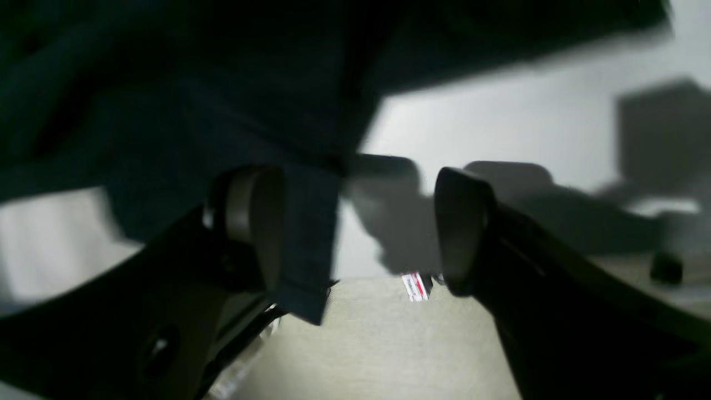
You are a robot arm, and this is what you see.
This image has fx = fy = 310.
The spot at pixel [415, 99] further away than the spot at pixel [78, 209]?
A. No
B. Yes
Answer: A.
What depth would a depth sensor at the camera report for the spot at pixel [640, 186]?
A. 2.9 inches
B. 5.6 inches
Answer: B.
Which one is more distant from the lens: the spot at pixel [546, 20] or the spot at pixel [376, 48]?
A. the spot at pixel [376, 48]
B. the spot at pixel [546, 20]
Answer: A.
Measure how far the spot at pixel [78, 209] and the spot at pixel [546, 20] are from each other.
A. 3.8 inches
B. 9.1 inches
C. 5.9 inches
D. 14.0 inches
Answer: D.
